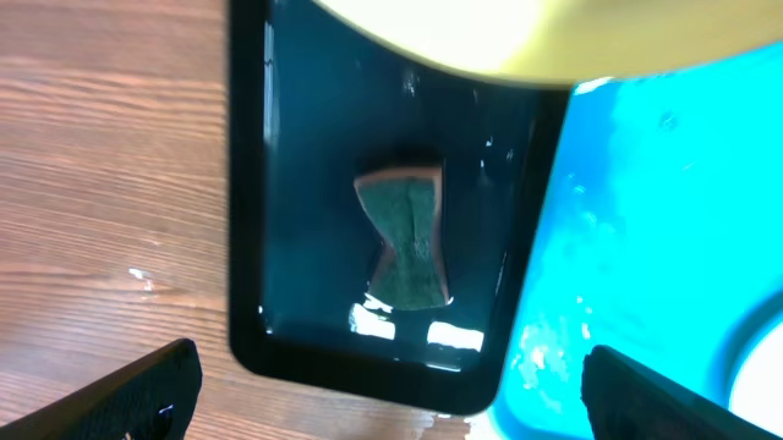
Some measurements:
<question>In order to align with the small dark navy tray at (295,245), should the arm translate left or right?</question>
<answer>I'd say left.</answer>
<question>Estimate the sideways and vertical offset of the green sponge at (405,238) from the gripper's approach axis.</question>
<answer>You'd move 0.8 centimetres right and 4.9 centimetres down.</answer>
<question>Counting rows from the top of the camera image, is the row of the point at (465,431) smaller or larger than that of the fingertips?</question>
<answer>The row number is larger for the point at (465,431).</answer>
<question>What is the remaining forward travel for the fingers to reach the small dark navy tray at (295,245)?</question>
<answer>Around 17.9 centimetres forward.</answer>
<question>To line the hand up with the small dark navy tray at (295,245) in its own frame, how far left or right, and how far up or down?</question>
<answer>You'd move 7.0 centimetres left and 6.9 centimetres down.</answer>
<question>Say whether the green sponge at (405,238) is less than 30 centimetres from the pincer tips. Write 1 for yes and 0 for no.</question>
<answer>1</answer>
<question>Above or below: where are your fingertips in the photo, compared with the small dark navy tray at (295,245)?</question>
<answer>In the photo, the fingertips are below the small dark navy tray at (295,245).</answer>
